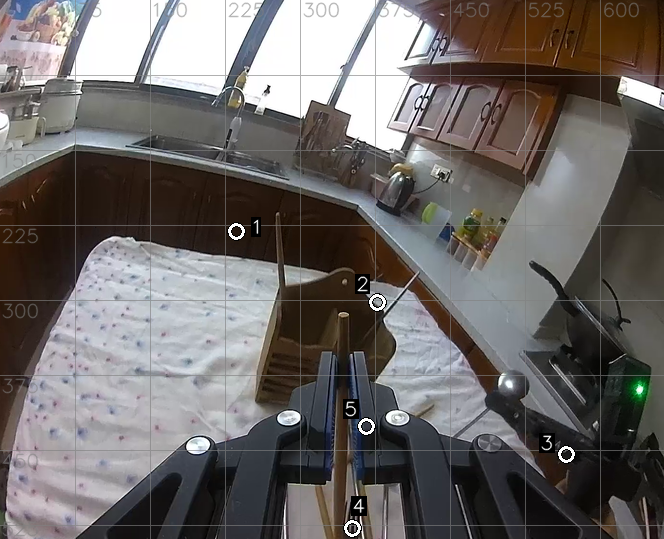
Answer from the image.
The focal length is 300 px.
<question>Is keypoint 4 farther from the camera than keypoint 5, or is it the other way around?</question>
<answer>keypoint 4</answer>
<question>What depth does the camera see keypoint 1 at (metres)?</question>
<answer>1.322</answer>
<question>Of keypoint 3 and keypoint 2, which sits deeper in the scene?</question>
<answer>keypoint 2</answer>
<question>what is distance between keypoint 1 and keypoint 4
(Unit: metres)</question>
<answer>1.273</answer>
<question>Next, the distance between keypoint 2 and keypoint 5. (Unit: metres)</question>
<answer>0.637</answer>
